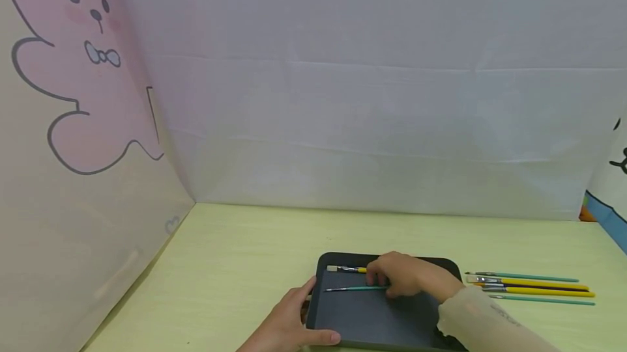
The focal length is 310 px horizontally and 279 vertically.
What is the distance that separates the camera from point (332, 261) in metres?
0.637

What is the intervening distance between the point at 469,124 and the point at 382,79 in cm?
19.4

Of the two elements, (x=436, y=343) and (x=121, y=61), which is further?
(x=121, y=61)

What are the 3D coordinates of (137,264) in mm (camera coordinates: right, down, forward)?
(-336, 187, 621)

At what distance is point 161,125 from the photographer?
0.740 metres

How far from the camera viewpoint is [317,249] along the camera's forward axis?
669mm

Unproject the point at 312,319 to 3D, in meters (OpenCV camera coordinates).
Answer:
(-0.001, 0.274, 0.541)

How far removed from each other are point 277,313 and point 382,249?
0.889 ft

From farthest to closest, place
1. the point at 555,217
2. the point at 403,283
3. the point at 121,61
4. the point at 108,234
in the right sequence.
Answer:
the point at 555,217
the point at 121,61
the point at 108,234
the point at 403,283

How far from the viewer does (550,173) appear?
630 mm

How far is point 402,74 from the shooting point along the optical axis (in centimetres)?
51.9

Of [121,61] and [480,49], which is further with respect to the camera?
[121,61]

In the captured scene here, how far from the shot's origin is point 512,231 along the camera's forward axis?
674 millimetres

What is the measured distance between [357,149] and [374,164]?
0.175 ft

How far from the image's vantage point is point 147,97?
0.712m

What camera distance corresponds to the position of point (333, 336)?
472 millimetres

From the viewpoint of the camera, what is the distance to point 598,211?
0.648m

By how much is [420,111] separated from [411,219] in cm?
29.9

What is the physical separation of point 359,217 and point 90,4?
2.216 feet

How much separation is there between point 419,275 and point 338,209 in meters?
0.312

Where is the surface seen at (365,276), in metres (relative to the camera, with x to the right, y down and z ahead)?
(0.100, 0.212, 0.590)

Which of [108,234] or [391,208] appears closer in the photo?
[108,234]

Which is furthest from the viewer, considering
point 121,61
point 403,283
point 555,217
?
point 555,217
